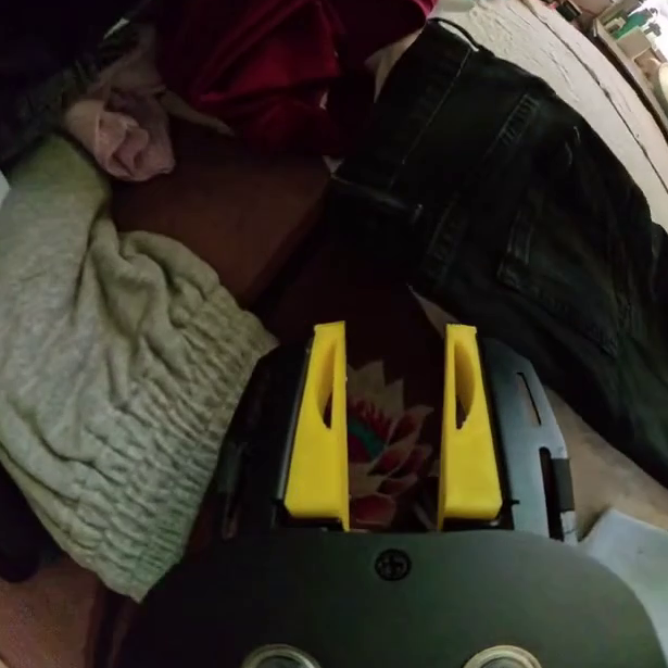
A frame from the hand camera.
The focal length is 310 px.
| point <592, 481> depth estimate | 248 mm |
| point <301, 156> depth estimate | 269 mm |
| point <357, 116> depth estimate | 264 mm |
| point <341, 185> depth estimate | 218 mm |
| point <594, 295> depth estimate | 218 mm |
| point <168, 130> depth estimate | 237 mm |
